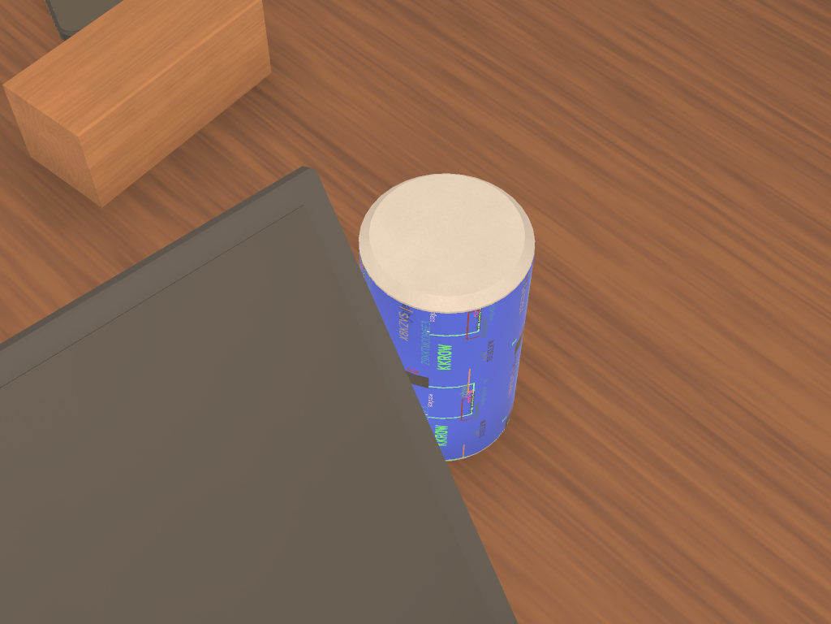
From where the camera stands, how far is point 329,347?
39.1 cm

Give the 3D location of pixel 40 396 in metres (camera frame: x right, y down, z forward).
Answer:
(-0.110, 0.025, 0.342)

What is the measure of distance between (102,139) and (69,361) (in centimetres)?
25.3

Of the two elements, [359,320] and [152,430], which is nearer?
[152,430]

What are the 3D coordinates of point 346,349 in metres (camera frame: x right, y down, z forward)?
(-0.023, 0.013, 0.394)

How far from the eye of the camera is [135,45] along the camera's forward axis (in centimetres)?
59.2

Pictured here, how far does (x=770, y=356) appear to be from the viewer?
21.65 inches

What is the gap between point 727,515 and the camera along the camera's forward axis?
0.503 m

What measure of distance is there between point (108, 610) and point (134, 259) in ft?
0.818

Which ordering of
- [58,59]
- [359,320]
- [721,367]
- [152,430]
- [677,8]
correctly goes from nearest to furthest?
[152,430]
[359,320]
[721,367]
[58,59]
[677,8]

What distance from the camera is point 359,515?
0.410m

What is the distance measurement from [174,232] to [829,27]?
39.3cm

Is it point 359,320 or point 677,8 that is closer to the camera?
point 359,320

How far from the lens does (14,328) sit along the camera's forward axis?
21.95 inches

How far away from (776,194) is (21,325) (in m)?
0.384

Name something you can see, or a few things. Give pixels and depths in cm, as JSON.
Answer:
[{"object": "can", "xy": [453, 299], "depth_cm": 41.9}]

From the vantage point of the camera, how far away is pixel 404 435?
0.414 metres

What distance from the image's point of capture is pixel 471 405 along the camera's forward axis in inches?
18.80
